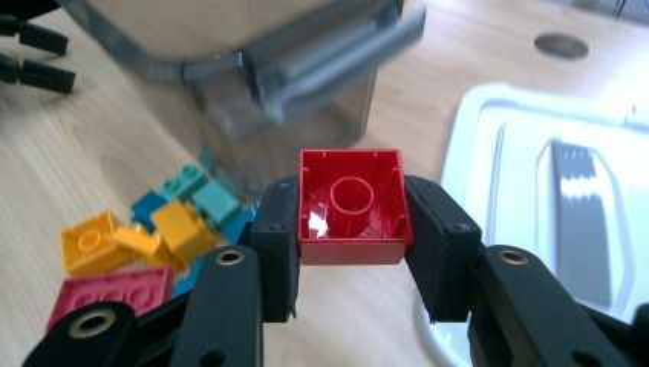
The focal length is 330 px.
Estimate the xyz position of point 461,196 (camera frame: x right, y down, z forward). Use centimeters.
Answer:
(9.3, 0.9, 22.3)

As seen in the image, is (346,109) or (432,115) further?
(432,115)

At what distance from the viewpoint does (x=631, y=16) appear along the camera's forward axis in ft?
4.993

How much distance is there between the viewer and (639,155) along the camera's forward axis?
9.48 inches

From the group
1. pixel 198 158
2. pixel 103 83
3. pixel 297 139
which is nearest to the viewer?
pixel 297 139

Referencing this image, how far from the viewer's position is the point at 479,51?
0.340 meters

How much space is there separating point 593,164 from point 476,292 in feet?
0.753

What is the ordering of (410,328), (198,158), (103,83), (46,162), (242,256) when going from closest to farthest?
(242,256), (410,328), (198,158), (46,162), (103,83)

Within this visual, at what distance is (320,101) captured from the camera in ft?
0.468

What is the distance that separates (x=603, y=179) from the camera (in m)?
0.227

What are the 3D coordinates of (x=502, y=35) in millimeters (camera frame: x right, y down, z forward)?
(192, -158, 354)

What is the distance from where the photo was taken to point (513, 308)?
2.17 inches

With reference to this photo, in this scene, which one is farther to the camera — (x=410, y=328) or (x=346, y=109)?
(x=346, y=109)

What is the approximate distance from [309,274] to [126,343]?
0.159 meters

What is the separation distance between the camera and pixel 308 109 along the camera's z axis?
14.2 cm

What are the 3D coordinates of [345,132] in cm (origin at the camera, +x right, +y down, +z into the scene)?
(1.6, -3.8, 24.7)

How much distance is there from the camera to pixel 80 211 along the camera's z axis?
247mm

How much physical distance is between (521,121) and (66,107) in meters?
0.415

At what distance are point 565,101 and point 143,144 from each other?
0.358 meters

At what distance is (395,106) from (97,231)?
0.248 m

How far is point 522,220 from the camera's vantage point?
8.32 inches

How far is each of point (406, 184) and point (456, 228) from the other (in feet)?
0.084

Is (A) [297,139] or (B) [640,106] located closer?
(A) [297,139]
